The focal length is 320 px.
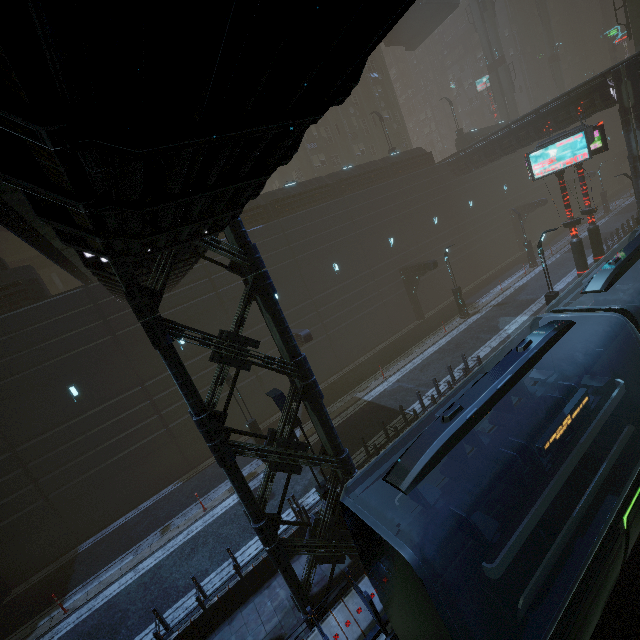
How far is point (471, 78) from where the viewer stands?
61.0 meters

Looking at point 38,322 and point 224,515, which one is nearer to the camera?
point 224,515

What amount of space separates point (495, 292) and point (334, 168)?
75.5 feet

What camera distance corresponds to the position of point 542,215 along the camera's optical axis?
127ft

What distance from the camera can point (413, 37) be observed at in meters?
35.2

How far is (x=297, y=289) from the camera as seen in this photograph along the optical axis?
75.0 feet

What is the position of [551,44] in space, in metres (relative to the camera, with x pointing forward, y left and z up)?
(48.94, -35.40, 42.13)

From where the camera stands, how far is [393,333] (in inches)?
1071

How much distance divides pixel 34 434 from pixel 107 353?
490cm

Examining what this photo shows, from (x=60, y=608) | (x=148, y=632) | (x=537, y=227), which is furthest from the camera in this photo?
(x=537, y=227)

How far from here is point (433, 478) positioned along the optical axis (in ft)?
37.7

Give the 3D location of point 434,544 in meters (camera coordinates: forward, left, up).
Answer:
(6.10, -2.18, -4.28)

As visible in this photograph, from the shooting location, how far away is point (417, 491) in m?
6.20

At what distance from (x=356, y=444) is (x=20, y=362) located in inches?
654

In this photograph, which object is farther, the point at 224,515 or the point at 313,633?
the point at 224,515

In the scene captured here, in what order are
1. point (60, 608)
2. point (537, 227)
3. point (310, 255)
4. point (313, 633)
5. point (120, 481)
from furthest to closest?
1. point (537, 227)
2. point (310, 255)
3. point (120, 481)
4. point (60, 608)
5. point (313, 633)

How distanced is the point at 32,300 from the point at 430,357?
876 inches

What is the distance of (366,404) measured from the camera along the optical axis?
59.8ft

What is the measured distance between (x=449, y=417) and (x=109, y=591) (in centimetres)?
1543

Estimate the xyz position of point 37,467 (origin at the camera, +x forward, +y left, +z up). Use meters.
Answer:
(15.66, 13.83, -7.22)

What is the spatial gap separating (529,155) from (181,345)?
2215 cm

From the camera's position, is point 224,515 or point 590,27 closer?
point 224,515

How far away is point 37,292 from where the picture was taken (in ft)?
53.1
